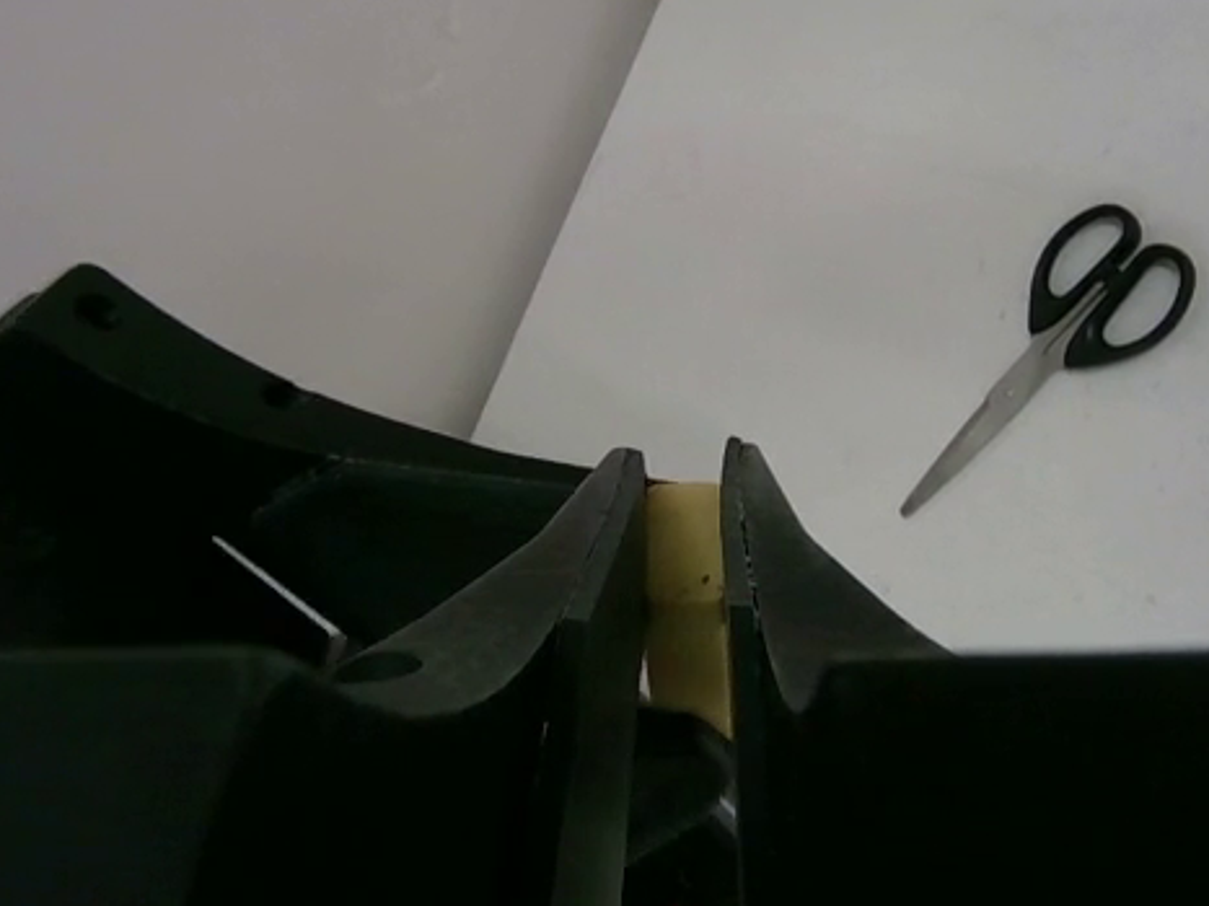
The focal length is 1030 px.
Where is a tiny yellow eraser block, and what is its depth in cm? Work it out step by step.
Location: (687, 671)
Edges: (685, 484), (689, 710)
Size in the image = √((689 - 685)² + (710 - 484)²) = 226 px
Actual size ≈ 2.8 cm
Distance from the camera = focal length × actual size / size in the image = 1030 × 2.8 / 226 = 12.8 cm
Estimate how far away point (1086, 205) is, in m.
0.424
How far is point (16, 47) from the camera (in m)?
0.475
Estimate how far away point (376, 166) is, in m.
0.602
